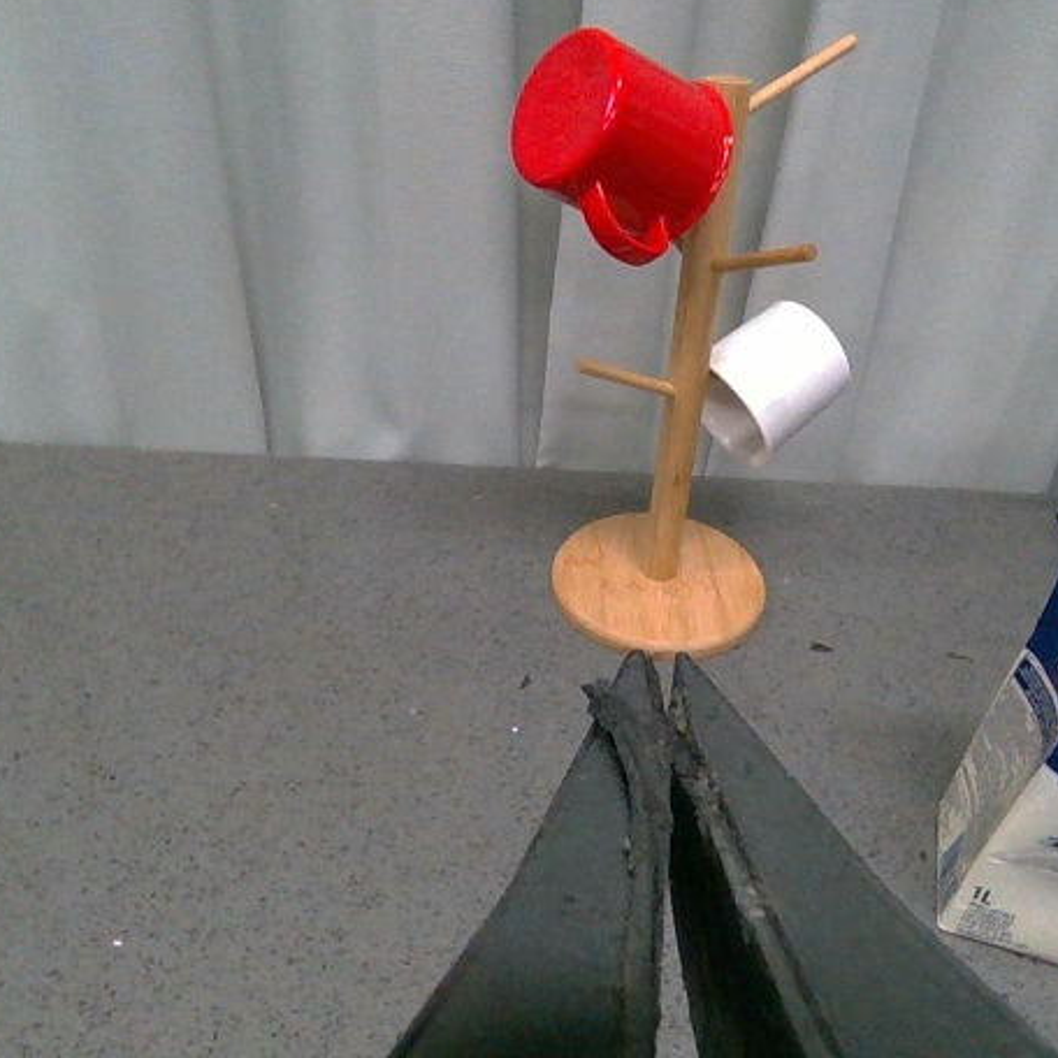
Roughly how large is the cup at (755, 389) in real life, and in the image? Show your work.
Physical span ≈ 9.3 cm
Edge pixels: (711, 432), (825, 322)
Span in pixels = √((825 - 711)² + (432 - 322)²) = 158 px
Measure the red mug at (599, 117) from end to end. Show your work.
Physical span ≈ 9.5 cm
Edge pixels: (537, 63), (707, 210)
Span in pixels = √((707 - 537)² + (210 - 63)²) = 225 px
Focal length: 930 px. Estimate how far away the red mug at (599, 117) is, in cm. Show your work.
Distance from the camera = focal length × physical span / span in pixels = 930 × 9.5 / 225 = 39.3 cm
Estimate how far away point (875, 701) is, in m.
0.507
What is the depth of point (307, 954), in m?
0.367
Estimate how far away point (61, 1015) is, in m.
0.342
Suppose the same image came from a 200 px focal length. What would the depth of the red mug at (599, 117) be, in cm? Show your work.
Distance from the camera = focal length × physical span / span in pixels = 200 × 9.5 / 225 = 8.4 cm
